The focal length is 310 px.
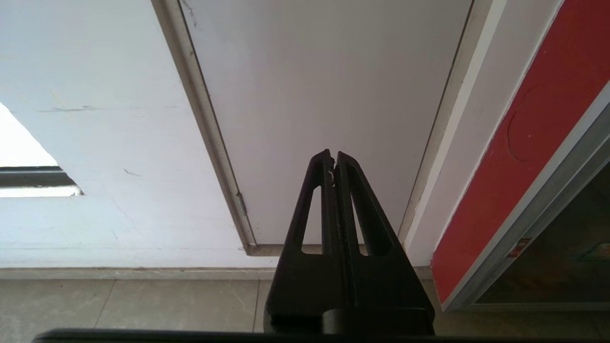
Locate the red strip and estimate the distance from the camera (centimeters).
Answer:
[523, 157], 58.4 centimeters

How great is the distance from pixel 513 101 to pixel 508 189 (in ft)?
0.578

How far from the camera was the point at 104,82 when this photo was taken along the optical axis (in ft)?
1.995

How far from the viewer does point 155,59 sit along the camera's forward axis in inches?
22.49

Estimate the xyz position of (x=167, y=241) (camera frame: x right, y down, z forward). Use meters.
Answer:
(-0.475, 0.233, 1.048)

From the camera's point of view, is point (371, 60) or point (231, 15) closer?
point (231, 15)

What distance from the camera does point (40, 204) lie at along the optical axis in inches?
36.01

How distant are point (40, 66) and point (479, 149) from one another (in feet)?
3.060

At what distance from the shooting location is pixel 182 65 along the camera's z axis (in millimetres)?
600

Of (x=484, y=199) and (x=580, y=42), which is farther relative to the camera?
(x=484, y=199)

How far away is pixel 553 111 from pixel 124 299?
1446 millimetres

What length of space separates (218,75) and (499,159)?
616 mm

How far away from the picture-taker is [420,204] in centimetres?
90.8

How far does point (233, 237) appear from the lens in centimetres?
102.2

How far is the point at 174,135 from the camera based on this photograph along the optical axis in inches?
27.69

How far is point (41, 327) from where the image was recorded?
3.686 ft

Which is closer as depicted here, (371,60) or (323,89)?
(371,60)

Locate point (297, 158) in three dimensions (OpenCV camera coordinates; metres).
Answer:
(-0.023, -0.036, 0.796)
